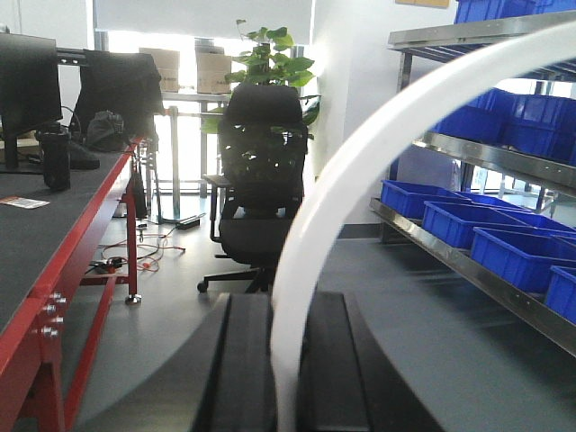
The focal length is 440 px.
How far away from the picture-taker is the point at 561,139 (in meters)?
2.20

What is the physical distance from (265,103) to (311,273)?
2.24 meters

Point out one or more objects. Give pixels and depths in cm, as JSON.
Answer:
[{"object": "plant", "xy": [265, 63], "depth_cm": 315.6}, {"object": "long thin white half-circle strap", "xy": [360, 162], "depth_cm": 8.2}]

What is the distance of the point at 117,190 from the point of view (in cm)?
161.6

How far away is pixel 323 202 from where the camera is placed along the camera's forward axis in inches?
3.35

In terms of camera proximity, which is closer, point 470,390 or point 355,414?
point 355,414

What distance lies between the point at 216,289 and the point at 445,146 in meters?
1.40

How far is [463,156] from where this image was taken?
84.37 inches

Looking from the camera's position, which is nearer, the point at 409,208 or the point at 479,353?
the point at 479,353

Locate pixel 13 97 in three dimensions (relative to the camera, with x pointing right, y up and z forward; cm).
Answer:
(-80.7, 29.9, 136.5)

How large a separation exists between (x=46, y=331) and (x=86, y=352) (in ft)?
3.16

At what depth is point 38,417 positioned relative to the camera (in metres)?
0.85

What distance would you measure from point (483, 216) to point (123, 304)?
201.5 centimetres

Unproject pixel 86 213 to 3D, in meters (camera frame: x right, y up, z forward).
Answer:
(-0.519, -0.049, 1.214)

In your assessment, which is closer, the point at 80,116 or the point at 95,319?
the point at 95,319

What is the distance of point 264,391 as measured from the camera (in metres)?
0.08

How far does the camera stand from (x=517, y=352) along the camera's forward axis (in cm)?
204.2

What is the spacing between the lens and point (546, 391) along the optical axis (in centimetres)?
180.0
